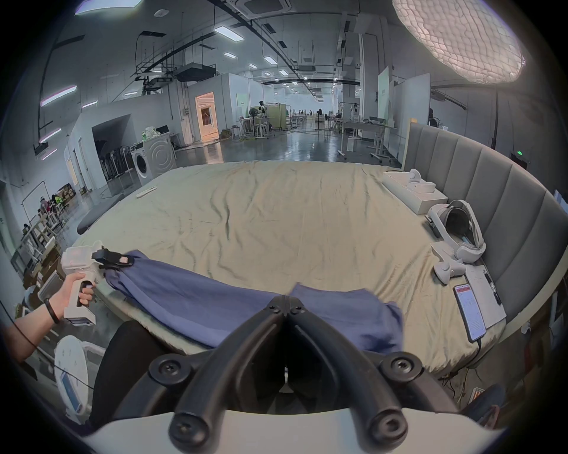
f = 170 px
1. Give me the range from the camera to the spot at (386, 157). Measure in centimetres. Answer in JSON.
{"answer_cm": 307}
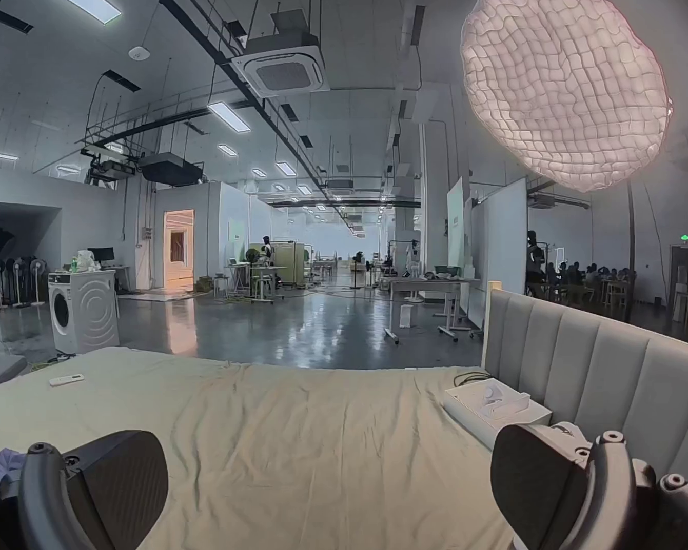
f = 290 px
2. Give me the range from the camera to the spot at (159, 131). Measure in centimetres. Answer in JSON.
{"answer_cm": 595}
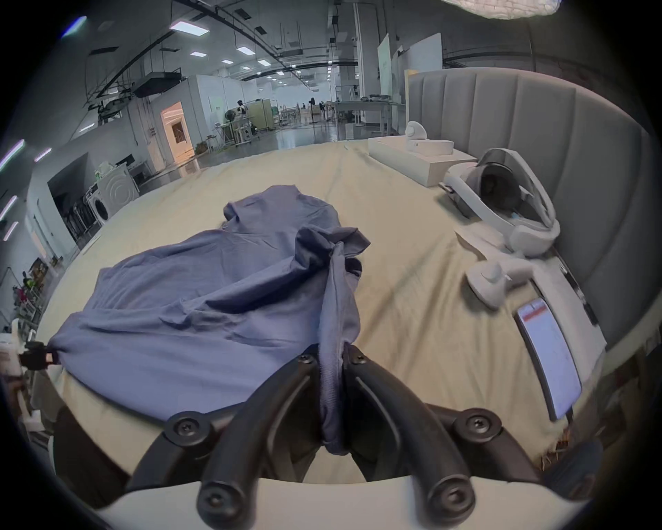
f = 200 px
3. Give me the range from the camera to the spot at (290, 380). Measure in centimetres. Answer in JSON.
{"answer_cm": 7}
